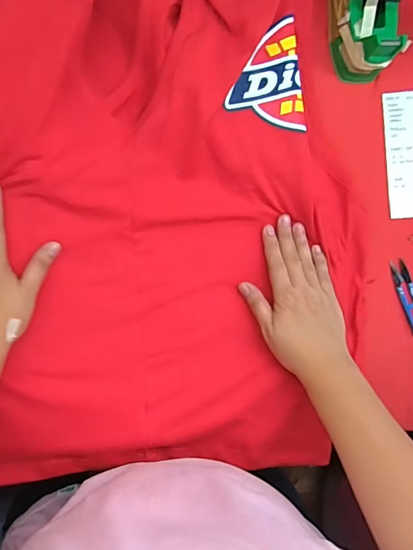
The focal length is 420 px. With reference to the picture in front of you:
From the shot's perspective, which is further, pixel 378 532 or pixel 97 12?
pixel 97 12

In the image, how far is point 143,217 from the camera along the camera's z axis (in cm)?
48.6

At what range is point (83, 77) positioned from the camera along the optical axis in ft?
1.496

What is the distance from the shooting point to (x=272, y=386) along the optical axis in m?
0.507

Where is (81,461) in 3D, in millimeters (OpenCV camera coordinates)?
(-151, 222, 483)

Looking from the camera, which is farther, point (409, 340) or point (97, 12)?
point (409, 340)

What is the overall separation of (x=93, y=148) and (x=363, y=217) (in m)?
0.348

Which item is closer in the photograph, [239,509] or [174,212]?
[239,509]

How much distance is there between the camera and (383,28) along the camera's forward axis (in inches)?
20.79

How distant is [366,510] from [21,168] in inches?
19.39

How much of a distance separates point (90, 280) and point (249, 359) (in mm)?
210

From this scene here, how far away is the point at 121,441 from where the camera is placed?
0.460 metres

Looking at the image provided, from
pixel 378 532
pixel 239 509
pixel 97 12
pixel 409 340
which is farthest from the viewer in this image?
pixel 409 340

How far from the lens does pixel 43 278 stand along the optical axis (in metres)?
0.445

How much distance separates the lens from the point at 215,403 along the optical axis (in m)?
0.496

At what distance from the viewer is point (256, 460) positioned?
0.522 metres

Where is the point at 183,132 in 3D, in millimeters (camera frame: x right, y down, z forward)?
(-28, -161, 468)

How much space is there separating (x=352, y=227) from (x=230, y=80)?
236mm

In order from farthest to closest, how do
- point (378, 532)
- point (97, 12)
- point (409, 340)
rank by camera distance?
point (409, 340) > point (97, 12) > point (378, 532)

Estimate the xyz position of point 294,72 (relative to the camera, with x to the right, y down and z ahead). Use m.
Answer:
(0.099, -0.235, 0.495)

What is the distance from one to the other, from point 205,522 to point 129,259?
11.03 inches

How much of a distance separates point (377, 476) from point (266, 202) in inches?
12.14

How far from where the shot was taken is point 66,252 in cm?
45.8
